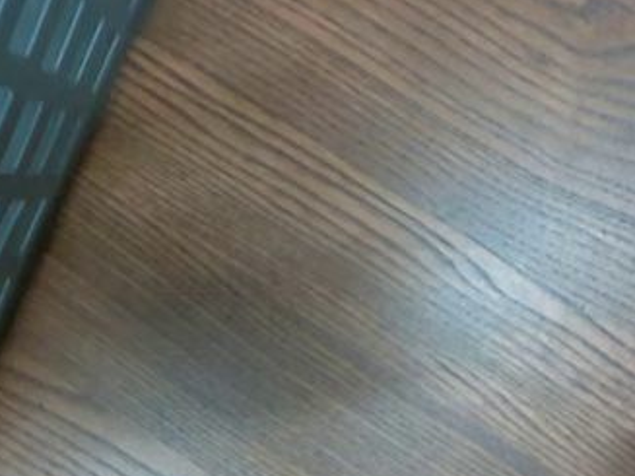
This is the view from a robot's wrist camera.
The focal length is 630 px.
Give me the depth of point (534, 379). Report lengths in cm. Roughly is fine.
~29cm
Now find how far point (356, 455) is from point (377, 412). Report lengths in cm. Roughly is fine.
~2cm
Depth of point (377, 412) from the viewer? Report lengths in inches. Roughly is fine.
~12in
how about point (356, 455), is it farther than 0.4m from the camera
no
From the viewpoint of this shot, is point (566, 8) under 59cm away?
yes
